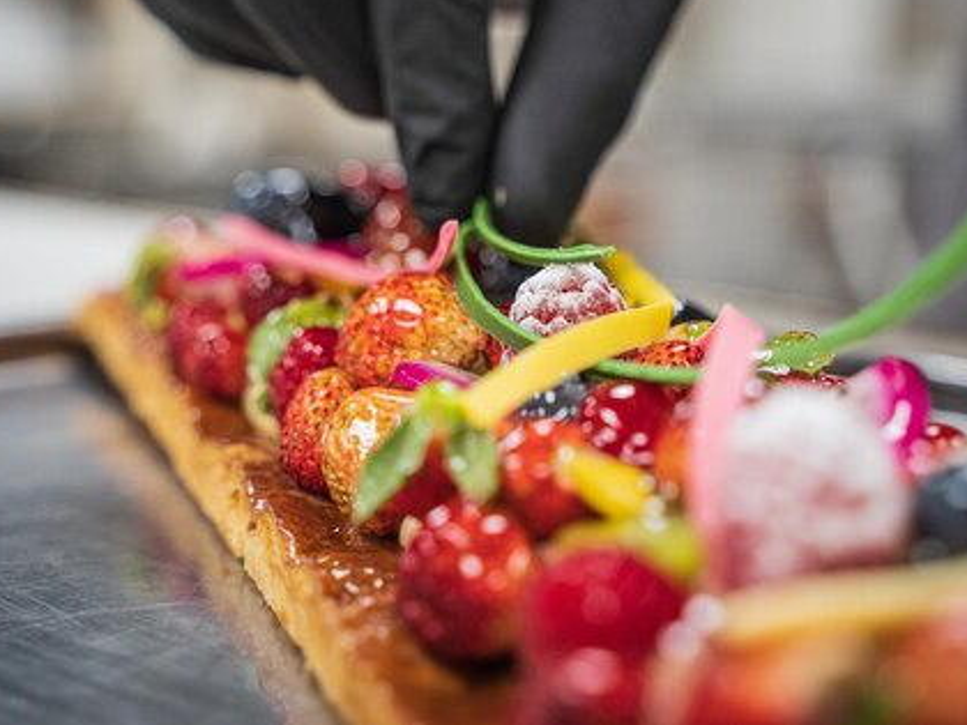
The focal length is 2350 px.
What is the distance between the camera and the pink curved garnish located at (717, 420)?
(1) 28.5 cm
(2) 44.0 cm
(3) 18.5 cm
1
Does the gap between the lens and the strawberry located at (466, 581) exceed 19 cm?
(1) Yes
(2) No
1
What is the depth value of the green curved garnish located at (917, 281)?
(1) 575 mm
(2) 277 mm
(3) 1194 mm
2
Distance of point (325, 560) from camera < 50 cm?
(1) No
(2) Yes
2
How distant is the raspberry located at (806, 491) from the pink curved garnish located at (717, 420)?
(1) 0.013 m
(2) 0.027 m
2
